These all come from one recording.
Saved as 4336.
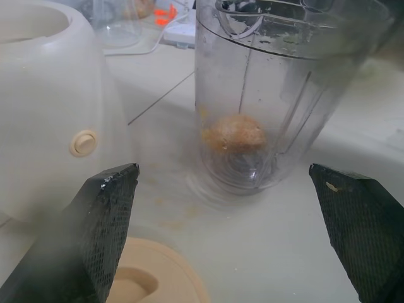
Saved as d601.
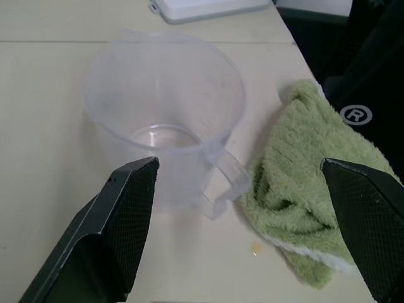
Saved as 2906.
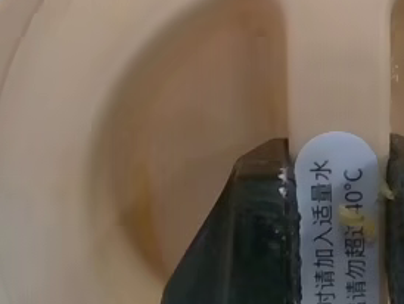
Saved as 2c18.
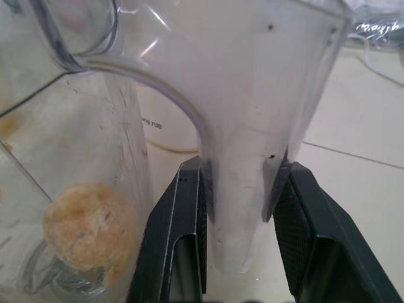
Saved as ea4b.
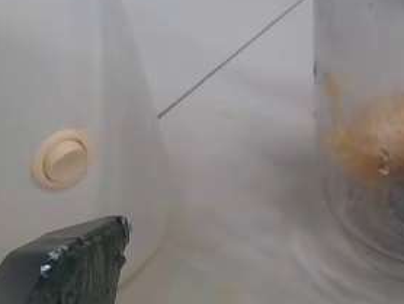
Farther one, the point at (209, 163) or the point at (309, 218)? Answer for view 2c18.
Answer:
The point at (209, 163)
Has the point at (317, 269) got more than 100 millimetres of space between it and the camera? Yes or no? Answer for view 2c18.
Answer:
No
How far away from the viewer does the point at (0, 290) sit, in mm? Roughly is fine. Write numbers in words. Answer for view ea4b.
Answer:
Sixty-nine millimetres
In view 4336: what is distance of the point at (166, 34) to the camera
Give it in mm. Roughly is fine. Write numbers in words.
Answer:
Five hundred sixteen millimetres
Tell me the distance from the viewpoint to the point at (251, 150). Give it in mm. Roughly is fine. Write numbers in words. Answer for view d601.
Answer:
Two hundred forty-three millimetres
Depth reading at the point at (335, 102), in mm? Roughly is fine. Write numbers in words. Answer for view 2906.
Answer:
Ninety millimetres
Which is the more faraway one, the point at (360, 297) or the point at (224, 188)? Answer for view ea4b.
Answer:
The point at (224, 188)
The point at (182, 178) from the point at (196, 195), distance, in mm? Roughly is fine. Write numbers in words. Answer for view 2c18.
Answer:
Eight millimetres
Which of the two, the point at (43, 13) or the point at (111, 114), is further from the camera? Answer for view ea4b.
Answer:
The point at (111, 114)
